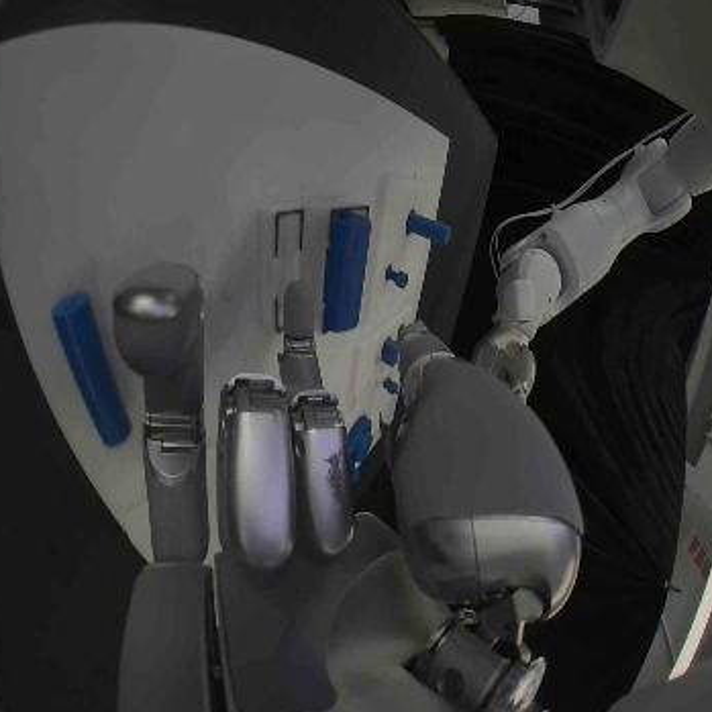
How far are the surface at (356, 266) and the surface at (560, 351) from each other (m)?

roughly 1.040 m

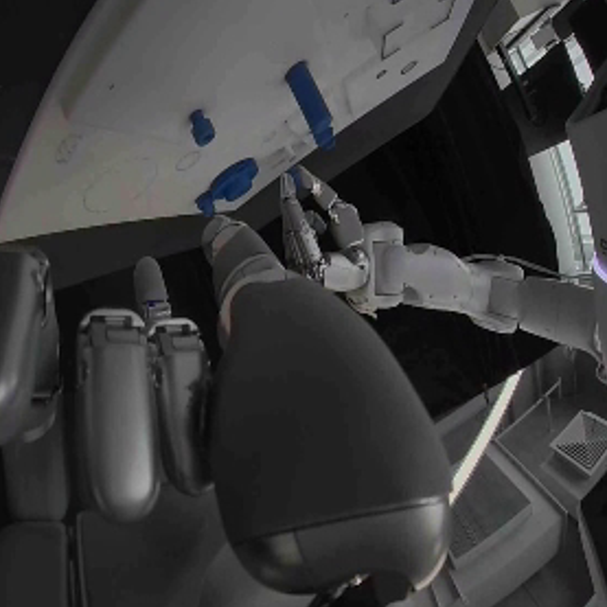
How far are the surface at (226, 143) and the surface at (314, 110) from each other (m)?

roughly 0.102 m

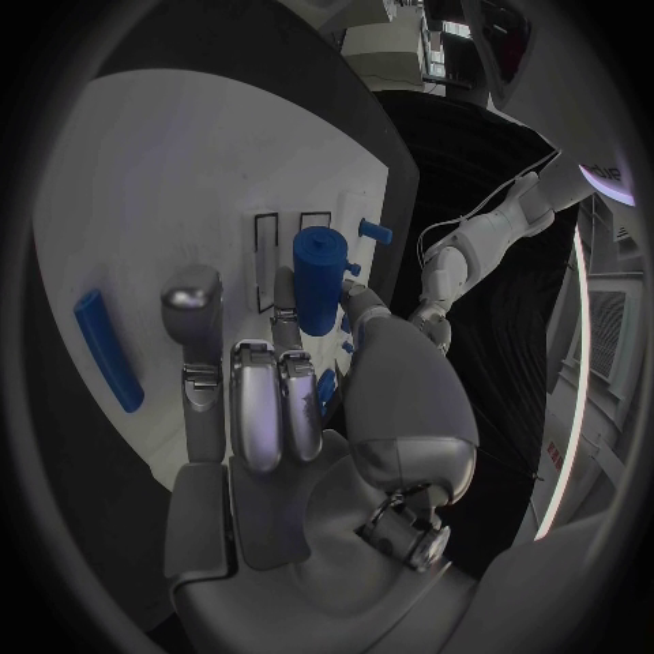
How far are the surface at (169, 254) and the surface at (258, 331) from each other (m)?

roughly 0.086 m

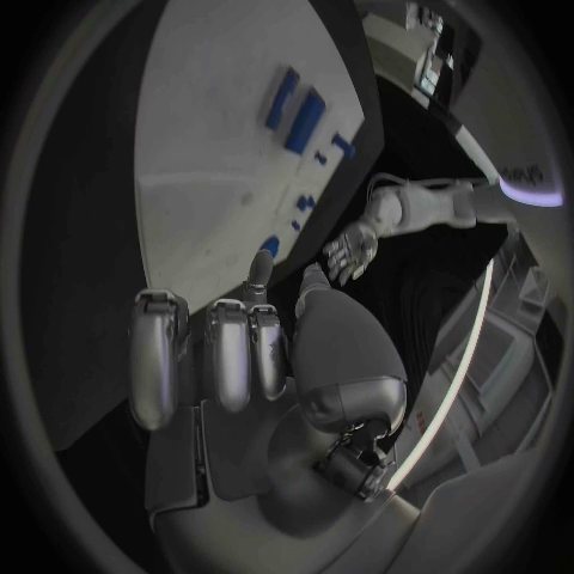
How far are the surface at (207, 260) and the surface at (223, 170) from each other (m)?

roughly 0.095 m

